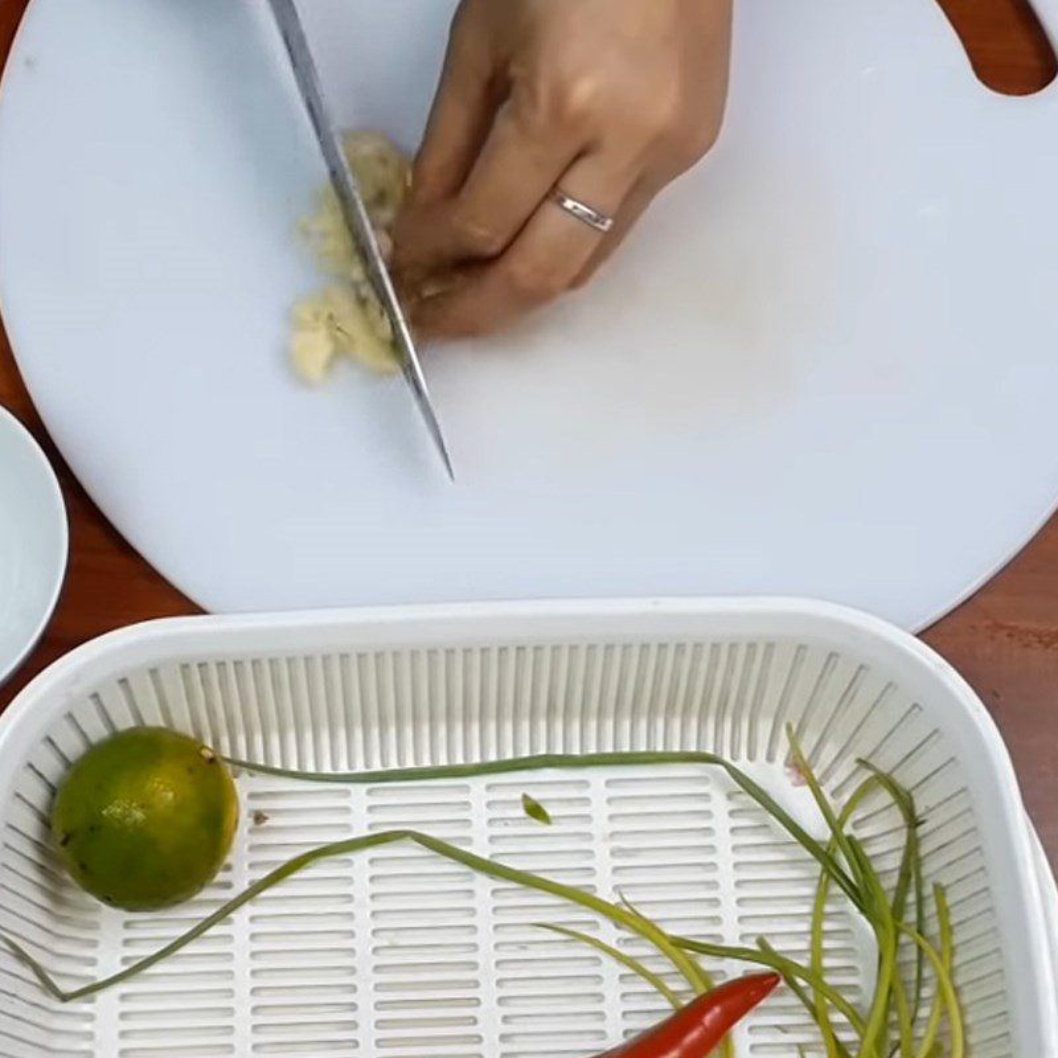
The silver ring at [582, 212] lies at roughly 0.71 m from the camera.
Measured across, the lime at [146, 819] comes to 0.05 m.
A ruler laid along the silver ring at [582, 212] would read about 0.02 m.
